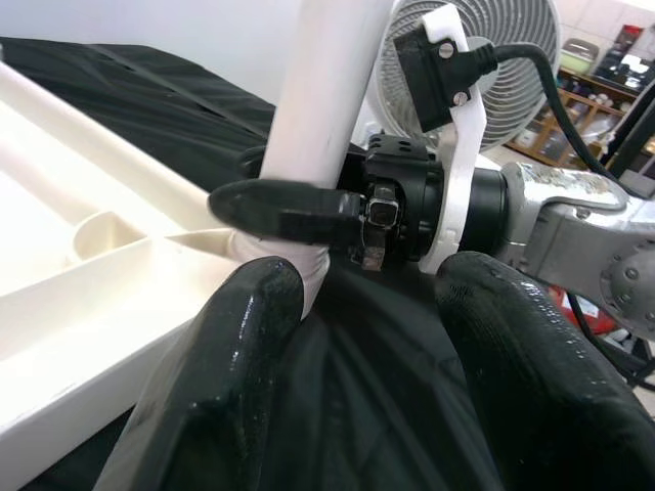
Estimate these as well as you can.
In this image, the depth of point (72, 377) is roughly 6 inches.
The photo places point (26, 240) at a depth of 8 inches.
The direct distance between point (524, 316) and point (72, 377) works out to 6 inches.
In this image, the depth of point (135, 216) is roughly 9 inches.
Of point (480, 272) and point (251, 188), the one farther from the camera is point (251, 188).
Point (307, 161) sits 7 inches from the camera.
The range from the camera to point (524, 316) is 3 inches.
